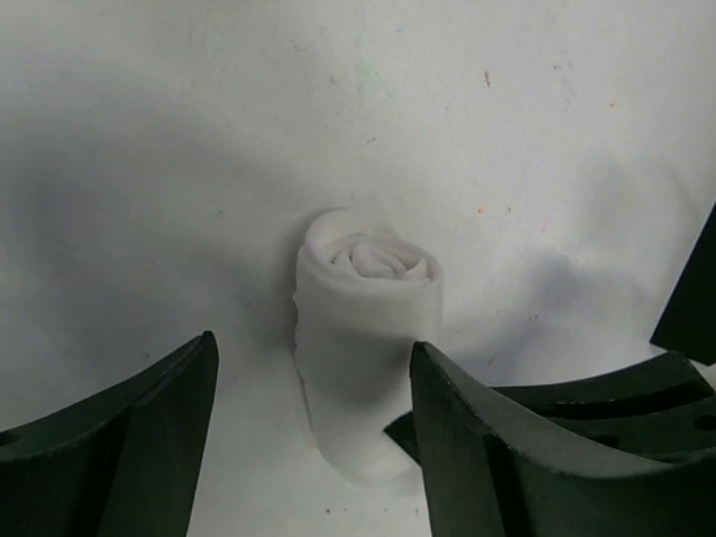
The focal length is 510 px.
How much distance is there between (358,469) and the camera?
0.675ft

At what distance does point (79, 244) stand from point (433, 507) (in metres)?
0.110

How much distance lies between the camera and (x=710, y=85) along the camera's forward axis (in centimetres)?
34.9

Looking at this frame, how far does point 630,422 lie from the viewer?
18.7 centimetres

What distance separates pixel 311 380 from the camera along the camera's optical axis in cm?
18.5

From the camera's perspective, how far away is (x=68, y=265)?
0.428 feet

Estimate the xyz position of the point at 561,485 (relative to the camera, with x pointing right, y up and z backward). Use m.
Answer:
(0.020, -0.022, -0.051)

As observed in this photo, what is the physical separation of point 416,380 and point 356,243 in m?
0.059

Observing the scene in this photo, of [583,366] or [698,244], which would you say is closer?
[583,366]

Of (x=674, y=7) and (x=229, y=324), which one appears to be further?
(x=674, y=7)

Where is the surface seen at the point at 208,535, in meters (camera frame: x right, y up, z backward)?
(-0.058, -0.103, -0.191)

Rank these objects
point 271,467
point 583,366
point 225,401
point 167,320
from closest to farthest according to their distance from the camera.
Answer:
point 167,320
point 225,401
point 271,467
point 583,366

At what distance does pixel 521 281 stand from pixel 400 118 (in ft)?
0.429

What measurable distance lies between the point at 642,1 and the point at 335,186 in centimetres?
20.2

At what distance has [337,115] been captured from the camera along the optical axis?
170mm

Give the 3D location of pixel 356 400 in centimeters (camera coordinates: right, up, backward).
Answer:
(-0.1, -4.7, -18.2)

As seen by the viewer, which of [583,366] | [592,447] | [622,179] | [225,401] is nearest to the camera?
[592,447]

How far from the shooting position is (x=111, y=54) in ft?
0.404

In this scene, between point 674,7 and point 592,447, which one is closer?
point 592,447

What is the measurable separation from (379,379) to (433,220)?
7.5 centimetres

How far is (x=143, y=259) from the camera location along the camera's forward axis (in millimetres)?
143

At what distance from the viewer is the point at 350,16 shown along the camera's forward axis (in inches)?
6.39

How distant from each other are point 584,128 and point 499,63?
82 mm
